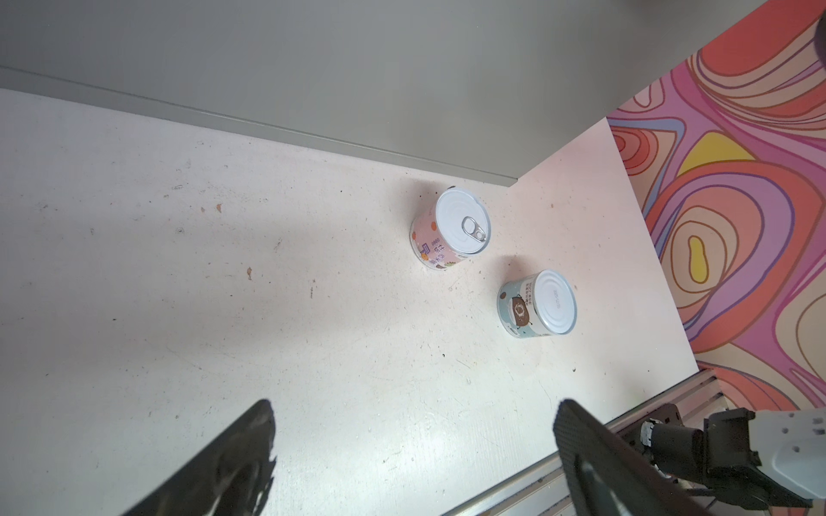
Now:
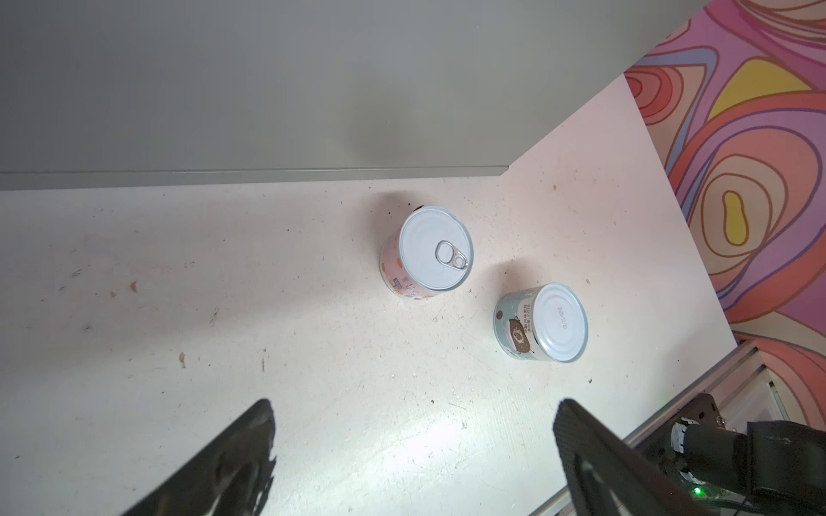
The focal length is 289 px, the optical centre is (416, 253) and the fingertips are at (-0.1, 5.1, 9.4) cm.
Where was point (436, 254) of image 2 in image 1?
[462, 225]
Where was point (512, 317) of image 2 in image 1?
[515, 296]
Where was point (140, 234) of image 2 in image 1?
[228, 168]
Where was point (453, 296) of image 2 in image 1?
[466, 273]
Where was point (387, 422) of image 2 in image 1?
[406, 363]
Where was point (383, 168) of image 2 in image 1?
[419, 158]
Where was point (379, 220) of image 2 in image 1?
[411, 200]
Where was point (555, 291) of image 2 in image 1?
[552, 276]
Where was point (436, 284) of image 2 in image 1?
[461, 248]
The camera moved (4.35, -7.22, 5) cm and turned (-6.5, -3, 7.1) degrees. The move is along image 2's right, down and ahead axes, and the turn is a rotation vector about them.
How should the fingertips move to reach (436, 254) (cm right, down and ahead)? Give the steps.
In image 1: (462, 225)
Lens distortion: small
Corrected for the turn = (462, 225) rotated by (6.5, 3, -7.1) degrees = (473, 184)
Shift in y = 184 - 254 = -70 px
Pixels from centre = 184 - 253 = -69 px
Depth = (focal length * move down - pixels from centre * move ahead) / shift = (289 * (-7.22) - (-69) * 5) / (-70) = (-2086.58 - (-345)) / (-70) = -1741.58 / (-70) = 24.9 cm
Right of the camera = (x - centre x) * depth / focal length = (436 - 416) * 24.9 / 289 = 1.7 cm
Down from the camera = (y - centre y) * depth / focal length = (254 - 253) * 24.9 / 289 = 0.1 cm
From the fingertips = (right, down, depth) - fingertips = (1.7, 0.1, 24.9) - (-0.1, 5.1, 9.4) = (1.8, -5.0, 15.5) cm
Between the fingers? no
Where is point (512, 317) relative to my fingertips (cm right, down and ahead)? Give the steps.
In image 1: (515, 296)
Lens distortion: small
Corrected for the turn = (515, 296) rotated by (6.5, 3, -7.1) degrees = (534, 250)
Shift in y = 250 - 317 = -67 px
Pixels from centre = 250 - 253 = -3 px
Depth = (focal length * move down - pixels from centre * move ahead) / shift = (289 * (-7.22) - (-3) * 5) / (-67) = (-2086.58 - (-15)) / (-67) = -2071.58 / (-67) = 30.9 cm
Right of the camera: about 10.4 cm
Down from the camera: about 6.5 cm
From the fingertips = (right, down, depth) - fingertips = (10.4, 6.5, 30.9) - (-0.1, 5.1, 9.4) = (10.5, 1.4, 21.5) cm
Between the fingers? no
